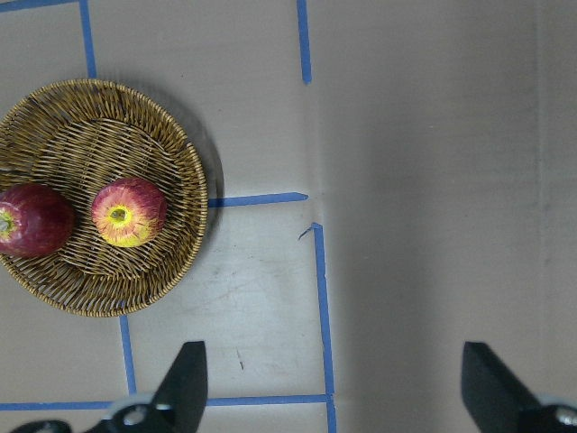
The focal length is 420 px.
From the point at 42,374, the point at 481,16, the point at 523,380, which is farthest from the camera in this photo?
the point at 42,374

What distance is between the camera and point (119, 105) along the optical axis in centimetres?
44.1

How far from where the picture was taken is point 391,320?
46.7 cm

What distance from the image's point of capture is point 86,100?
44.0 cm

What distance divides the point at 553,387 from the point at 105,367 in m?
0.516

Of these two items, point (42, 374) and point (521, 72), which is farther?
point (42, 374)

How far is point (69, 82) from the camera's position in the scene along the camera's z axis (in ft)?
1.398

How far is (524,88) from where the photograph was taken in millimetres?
430

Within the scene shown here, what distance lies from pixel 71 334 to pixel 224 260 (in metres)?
0.208

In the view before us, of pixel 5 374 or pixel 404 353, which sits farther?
pixel 5 374

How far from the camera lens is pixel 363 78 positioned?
44.0 cm

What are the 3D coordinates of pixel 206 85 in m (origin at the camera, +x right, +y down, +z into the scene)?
(-0.094, -0.141, 0.453)

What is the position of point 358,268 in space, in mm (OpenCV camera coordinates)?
(73, 59, 463)

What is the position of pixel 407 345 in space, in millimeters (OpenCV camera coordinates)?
(129, 145, 468)

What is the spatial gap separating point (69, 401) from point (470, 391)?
1.711 feet

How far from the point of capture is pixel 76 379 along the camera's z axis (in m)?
0.502

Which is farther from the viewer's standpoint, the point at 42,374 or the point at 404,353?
the point at 42,374

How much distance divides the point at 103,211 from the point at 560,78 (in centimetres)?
47.9

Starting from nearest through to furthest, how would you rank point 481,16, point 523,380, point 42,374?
point 481,16, point 523,380, point 42,374

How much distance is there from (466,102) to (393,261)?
184mm

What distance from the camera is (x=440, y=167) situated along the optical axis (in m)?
0.445

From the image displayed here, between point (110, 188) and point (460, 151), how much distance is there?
359 mm

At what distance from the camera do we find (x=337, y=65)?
441 millimetres
